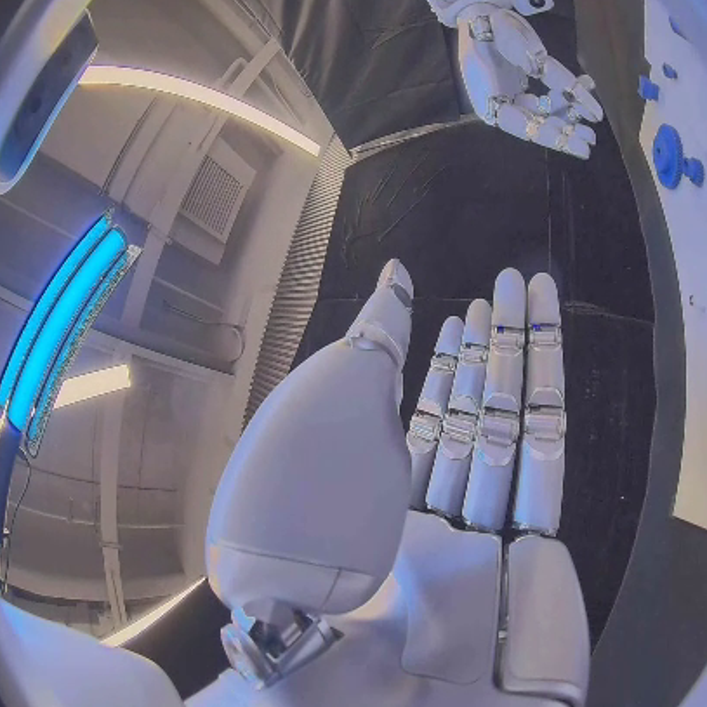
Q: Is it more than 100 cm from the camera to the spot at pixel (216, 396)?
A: yes
